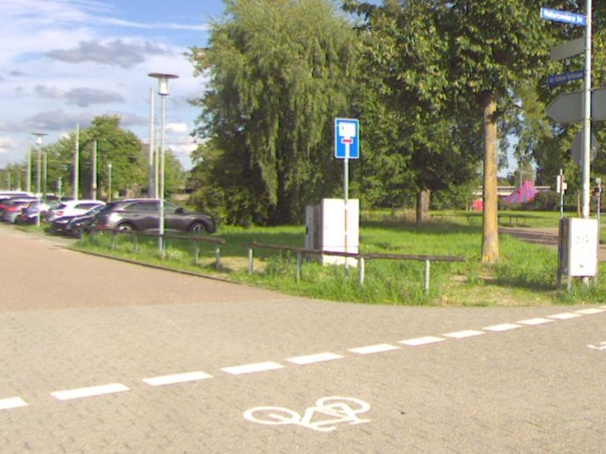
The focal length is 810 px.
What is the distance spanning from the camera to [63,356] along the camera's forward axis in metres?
7.97

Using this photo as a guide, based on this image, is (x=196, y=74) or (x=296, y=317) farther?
(x=196, y=74)

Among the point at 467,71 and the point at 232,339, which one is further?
the point at 467,71

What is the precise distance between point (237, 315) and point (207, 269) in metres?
7.26

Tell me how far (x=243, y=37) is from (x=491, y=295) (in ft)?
84.8

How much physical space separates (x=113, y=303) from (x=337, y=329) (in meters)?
4.39

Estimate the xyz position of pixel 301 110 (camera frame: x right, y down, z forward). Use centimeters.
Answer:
(2, -471, 3436)

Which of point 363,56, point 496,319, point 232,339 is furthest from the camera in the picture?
point 363,56

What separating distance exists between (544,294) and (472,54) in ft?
15.5

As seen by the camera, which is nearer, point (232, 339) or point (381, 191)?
point (232, 339)

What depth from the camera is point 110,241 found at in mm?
29147

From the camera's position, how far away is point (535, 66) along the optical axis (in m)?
14.3

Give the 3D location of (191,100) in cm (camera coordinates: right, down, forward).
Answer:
(-578, -647, 4468)

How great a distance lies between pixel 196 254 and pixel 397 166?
459 inches

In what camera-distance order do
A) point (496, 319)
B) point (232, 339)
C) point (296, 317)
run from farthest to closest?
point (296, 317) → point (496, 319) → point (232, 339)

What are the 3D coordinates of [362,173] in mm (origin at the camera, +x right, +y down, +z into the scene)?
(2488, -2156, 33836)

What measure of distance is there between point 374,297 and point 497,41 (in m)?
5.24

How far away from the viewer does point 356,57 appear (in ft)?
48.9

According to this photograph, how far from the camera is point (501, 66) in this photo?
14.5 meters

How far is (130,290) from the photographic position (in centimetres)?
1477

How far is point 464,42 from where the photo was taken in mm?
14387

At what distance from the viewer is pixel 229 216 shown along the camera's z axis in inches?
1593

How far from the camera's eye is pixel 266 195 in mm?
39469
